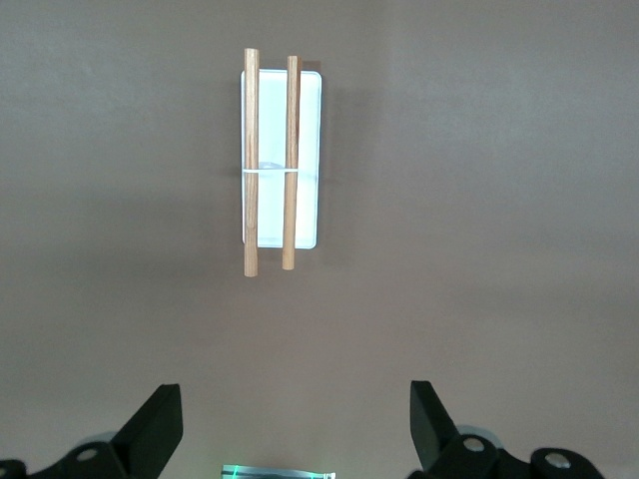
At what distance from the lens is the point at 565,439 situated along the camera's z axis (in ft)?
2.131

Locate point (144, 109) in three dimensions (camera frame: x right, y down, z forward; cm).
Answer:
(-23.9, -18.0, 51.5)

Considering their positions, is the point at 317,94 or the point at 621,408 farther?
the point at 621,408

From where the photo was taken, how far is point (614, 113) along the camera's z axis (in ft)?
1.712

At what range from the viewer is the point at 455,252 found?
22.36 inches

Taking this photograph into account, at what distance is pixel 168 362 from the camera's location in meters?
0.607

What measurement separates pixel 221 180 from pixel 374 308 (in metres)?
0.294

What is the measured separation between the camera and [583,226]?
1.836ft

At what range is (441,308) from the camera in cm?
59.0

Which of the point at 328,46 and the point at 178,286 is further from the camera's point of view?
the point at 178,286

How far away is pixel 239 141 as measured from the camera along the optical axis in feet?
1.726

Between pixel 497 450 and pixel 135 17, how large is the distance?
1.933 feet

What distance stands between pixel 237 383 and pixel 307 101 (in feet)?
1.448

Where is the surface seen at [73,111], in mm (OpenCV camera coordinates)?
(-334, -178, 514)

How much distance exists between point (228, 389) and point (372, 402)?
0.772 feet

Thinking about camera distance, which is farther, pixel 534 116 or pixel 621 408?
pixel 621 408

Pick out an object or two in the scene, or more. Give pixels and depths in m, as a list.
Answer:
- rack (310, 150): 0.525 m

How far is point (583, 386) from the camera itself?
2.050ft
